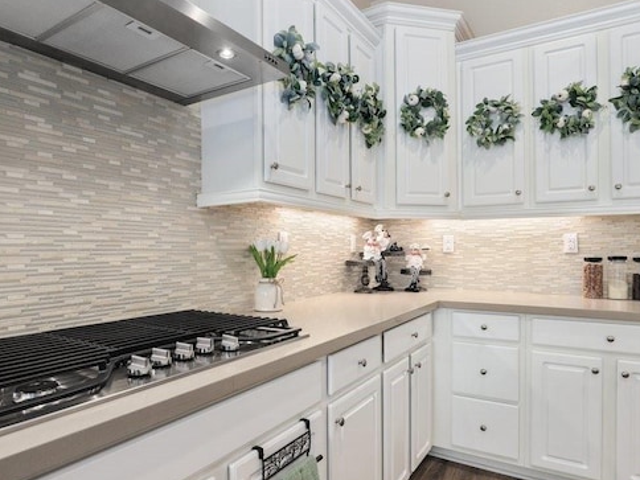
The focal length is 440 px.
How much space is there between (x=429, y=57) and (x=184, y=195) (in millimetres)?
1858

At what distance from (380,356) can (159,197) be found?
1.11 m

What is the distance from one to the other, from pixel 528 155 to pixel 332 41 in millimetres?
1352

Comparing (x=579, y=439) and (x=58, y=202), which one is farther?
(x=579, y=439)

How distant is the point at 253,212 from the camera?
2.16 m

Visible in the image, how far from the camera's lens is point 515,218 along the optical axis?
9.49 ft

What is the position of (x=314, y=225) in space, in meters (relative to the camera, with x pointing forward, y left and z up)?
(2.63, 0.04, 0.09)

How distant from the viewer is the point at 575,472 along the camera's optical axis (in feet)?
7.41

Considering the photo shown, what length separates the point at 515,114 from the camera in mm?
2704

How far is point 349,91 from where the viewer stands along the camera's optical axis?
2.29 meters

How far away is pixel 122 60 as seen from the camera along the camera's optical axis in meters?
1.36

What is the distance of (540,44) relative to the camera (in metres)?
2.68

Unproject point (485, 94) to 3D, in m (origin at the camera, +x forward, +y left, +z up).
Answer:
(2.83, -1.03, 0.90)

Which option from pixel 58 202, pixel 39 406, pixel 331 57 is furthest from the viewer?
pixel 331 57

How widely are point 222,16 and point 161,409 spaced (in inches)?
63.4

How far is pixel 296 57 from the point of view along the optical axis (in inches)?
72.5

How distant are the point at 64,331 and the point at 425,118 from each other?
229 cm

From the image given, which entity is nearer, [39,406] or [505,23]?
[39,406]

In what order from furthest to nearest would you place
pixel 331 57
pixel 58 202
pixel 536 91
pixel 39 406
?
1. pixel 536 91
2. pixel 331 57
3. pixel 58 202
4. pixel 39 406

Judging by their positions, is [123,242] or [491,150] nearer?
[123,242]

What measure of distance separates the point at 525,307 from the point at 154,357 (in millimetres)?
1956

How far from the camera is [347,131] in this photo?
238 centimetres

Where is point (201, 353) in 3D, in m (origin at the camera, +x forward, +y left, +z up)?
(1.15, 0.32, -0.30)
